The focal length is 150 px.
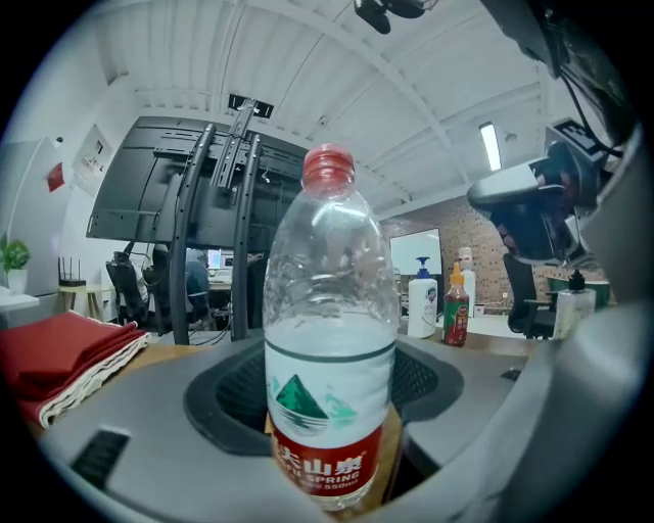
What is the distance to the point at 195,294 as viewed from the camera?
1336 millimetres

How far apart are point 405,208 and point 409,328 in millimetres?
4569

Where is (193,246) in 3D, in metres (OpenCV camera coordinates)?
(-0.548, -0.045, 0.521)

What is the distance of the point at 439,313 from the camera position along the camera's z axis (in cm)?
273.4

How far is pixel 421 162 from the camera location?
8.506 feet

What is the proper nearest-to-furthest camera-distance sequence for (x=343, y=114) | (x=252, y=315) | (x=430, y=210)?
(x=252, y=315) < (x=343, y=114) < (x=430, y=210)

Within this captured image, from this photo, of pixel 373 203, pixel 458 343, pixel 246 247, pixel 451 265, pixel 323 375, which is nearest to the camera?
pixel 323 375

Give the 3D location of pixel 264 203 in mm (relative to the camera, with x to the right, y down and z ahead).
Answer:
(-308, -266, 709)

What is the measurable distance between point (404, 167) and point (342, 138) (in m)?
1.53

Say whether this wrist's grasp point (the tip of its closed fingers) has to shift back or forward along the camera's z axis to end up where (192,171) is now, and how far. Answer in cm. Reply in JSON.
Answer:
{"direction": "forward", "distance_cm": 31.5}

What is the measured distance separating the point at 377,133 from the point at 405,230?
277.2 cm

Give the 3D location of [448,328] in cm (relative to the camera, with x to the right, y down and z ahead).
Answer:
(28.1, 16.4, 28.3)

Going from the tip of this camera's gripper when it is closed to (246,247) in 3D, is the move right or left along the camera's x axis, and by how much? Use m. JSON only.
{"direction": "left", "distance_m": 0.308}

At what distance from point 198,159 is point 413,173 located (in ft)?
12.71

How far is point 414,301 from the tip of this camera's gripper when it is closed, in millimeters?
333

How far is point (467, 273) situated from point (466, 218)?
1.30 m

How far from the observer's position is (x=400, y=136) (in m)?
2.03

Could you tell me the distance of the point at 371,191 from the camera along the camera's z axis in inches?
155.79

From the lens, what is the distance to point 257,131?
1785 mm

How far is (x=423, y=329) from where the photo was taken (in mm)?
335

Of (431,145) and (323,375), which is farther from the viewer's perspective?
(431,145)

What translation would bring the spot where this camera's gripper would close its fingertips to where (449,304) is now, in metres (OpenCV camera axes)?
(0.274, 0.056, 0.182)

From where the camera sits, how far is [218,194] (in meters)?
0.57

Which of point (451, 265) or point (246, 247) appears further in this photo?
point (451, 265)

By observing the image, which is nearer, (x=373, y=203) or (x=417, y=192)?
(x=417, y=192)

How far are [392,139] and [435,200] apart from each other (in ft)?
7.12

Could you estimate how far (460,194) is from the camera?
2.85m
